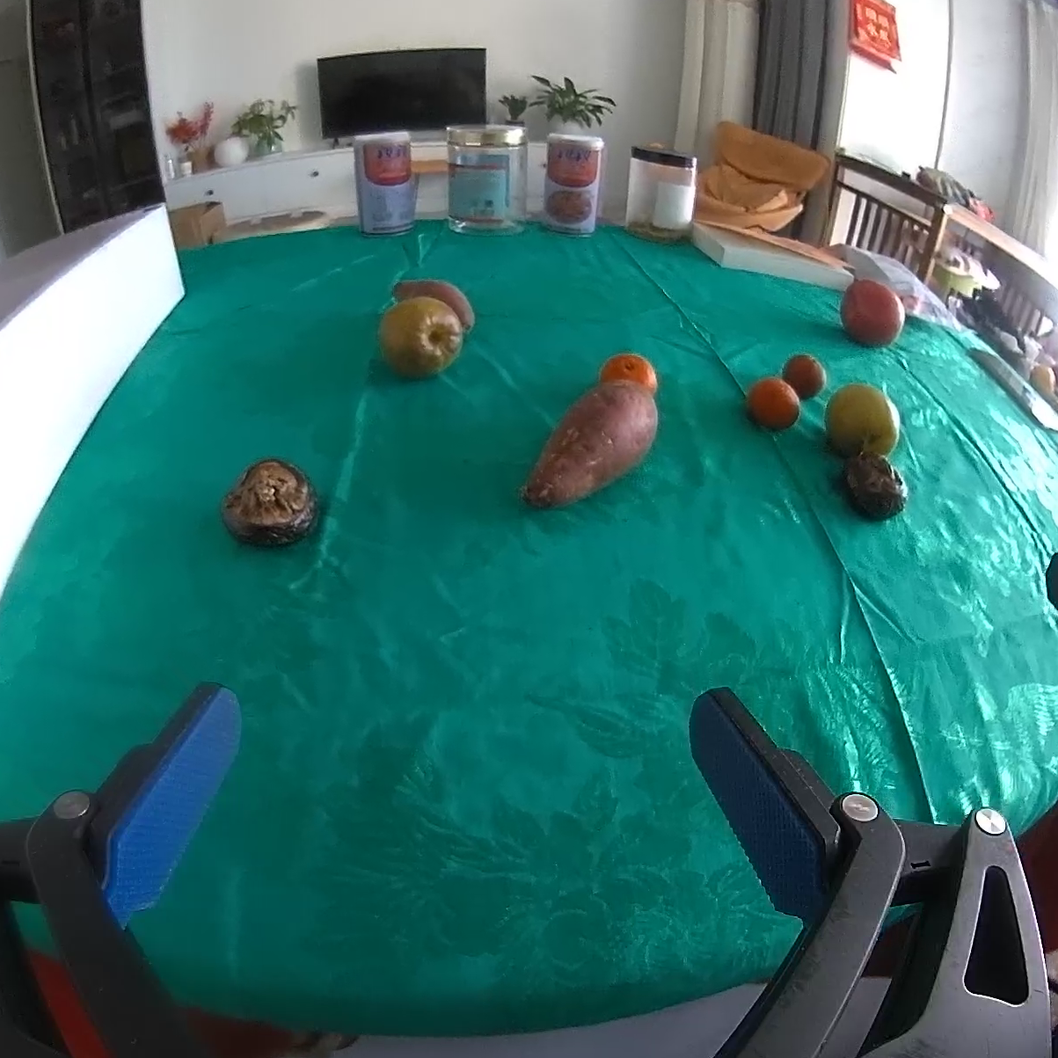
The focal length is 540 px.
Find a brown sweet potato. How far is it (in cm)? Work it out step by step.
Location: (602, 434)
Edges: (560, 420), (618, 477)
Span in pixels = √((618 − 560)² + (477 − 420)²) = 81 px
True span ≈ 3.5 cm
Depth = focal length × true span / span in pixels = 540 × 3.5 / 81 = 23.3 cm
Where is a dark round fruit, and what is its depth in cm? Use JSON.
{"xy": [271, 505], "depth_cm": 20.3}
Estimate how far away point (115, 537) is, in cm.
22.1
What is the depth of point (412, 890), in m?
0.128
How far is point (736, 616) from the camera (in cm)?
19.1
